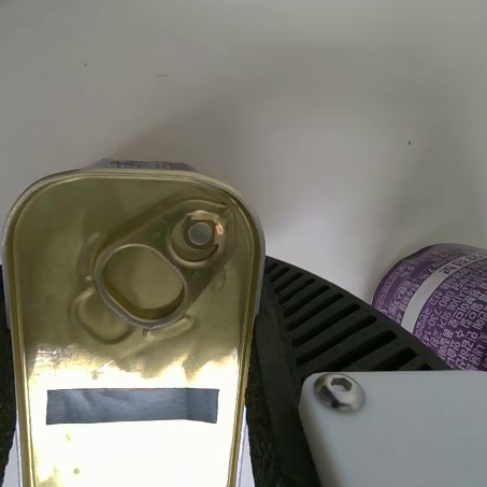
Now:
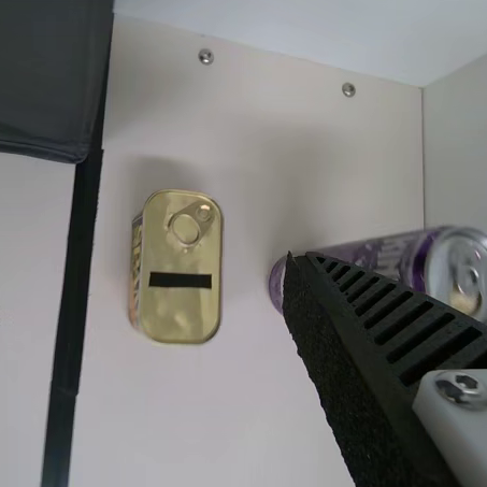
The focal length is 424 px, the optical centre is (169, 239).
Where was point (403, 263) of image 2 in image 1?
out of view
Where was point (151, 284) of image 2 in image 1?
[50, 420]
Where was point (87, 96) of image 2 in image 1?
out of view
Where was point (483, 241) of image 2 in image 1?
out of view
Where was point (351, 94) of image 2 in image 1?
out of view
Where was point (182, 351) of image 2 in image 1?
hidden
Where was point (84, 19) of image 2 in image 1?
out of view
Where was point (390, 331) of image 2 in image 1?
on the gripper
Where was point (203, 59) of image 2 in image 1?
out of view
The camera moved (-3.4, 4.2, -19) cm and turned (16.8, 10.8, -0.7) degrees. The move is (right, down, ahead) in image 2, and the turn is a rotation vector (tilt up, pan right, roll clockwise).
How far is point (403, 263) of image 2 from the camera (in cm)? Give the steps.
Match in image 1: out of view, so can't triangulate
Depth: about 21.2 cm
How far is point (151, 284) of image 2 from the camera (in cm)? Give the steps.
Match in image 1: (50, 420)
Lens distortion: small
Corrected for the turn = (50, 420) rotated by (-16.8, -10.8, 0.7) degrees = (-83, 618)
Shift in y = 618 - 284 = 334 px
Pixels from centre = 618 - 239 = 379 px
Depth = (focal length * move down - pixels from centre * move ahead) / shift = (424 * 4.2 - 379 * (-19)) / 334 = (1780.8 - (-7201)) / 334 = 8981.8 / 334 = 26.9 cm
